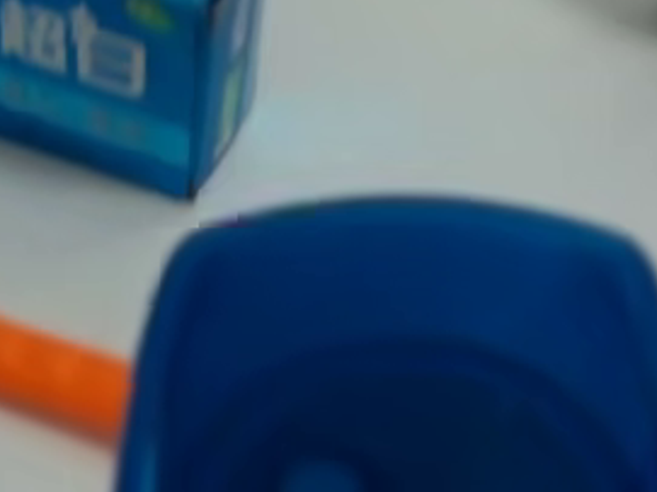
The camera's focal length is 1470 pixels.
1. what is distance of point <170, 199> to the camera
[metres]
The camera is 0.331 metres from point <170, 199>.
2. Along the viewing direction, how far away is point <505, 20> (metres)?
That's 0.400 metres.
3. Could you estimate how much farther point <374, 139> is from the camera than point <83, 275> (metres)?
0.047 metres more distance.
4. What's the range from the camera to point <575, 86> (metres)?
Roughly 0.386 metres.
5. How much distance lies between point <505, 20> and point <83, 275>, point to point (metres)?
The distance is about 0.148 metres.
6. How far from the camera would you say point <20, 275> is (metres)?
I'd estimate 0.308 metres.
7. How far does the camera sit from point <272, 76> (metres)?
Estimated at 0.368 metres.
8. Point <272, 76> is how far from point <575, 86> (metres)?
Looks like 0.080 metres.
